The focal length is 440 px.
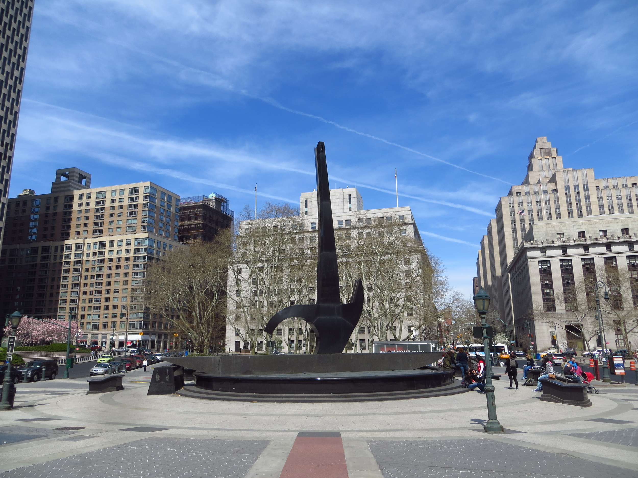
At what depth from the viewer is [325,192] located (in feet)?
80.0

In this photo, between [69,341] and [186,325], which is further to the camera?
[186,325]

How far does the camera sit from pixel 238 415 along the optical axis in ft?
45.7

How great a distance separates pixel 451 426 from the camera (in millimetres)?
11883

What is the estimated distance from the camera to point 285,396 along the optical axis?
16.8m

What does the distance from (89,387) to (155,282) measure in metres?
31.0

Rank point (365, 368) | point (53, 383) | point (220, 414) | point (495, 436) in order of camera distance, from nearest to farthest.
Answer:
point (495, 436), point (220, 414), point (365, 368), point (53, 383)

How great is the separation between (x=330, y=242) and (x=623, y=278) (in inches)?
2318

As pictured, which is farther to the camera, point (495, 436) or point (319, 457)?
point (495, 436)

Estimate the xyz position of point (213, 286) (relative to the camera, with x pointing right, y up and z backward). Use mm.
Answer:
(-12332, -5634, -51500)

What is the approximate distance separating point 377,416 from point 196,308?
135ft

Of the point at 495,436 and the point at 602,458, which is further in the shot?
the point at 495,436

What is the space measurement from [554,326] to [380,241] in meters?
41.4

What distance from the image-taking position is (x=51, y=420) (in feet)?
44.4

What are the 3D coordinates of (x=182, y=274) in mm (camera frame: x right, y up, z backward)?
(-15610, -4074, -50000)

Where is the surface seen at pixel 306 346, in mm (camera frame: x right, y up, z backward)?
(-1917, -16385, -66562)

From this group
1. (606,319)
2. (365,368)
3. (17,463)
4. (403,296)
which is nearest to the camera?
(17,463)

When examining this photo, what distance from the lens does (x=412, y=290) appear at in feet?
165

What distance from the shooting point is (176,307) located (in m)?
48.4

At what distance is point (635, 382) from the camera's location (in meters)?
26.9

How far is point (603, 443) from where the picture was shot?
9727 millimetres

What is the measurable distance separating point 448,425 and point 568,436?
2880 millimetres

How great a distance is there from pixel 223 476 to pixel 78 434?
5.99 metres
